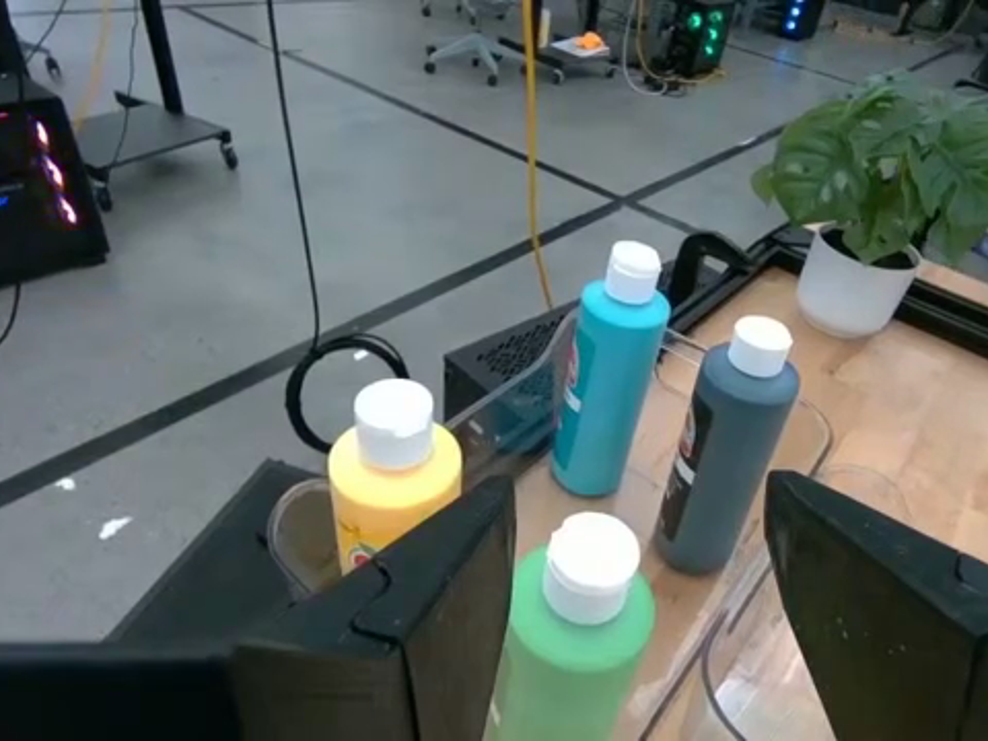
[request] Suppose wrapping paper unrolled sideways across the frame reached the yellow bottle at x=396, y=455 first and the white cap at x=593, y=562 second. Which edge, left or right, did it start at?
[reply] Left
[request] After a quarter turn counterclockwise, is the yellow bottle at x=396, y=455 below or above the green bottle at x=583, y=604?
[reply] Below
